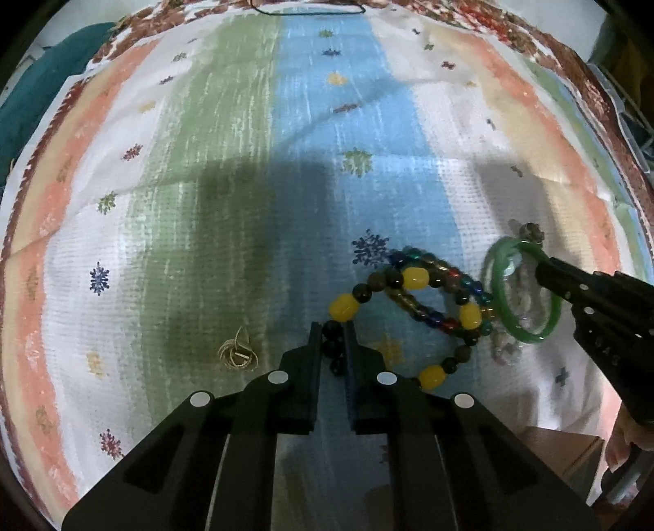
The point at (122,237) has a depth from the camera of 12.7 centimetres.
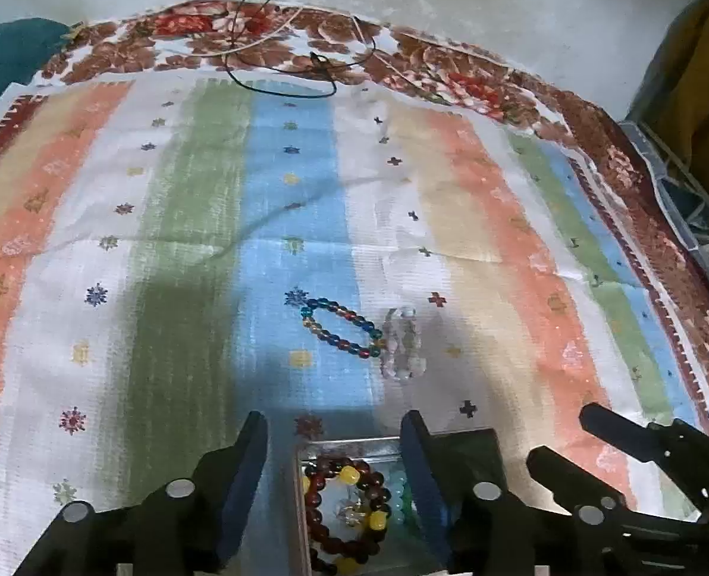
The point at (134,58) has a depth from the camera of 52.3 centimetres.
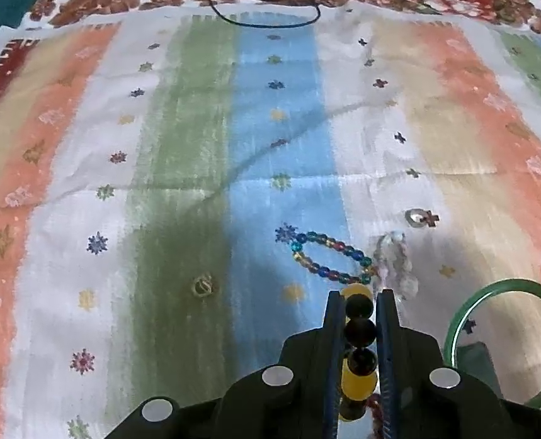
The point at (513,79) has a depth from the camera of 53.3 centimetres.
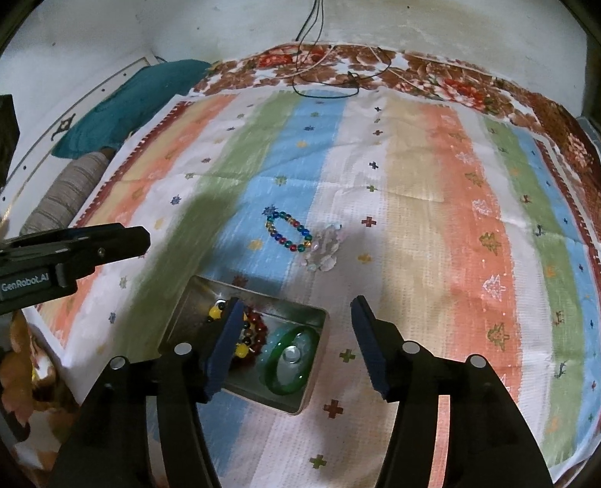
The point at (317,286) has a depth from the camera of 26.8 centimetres.
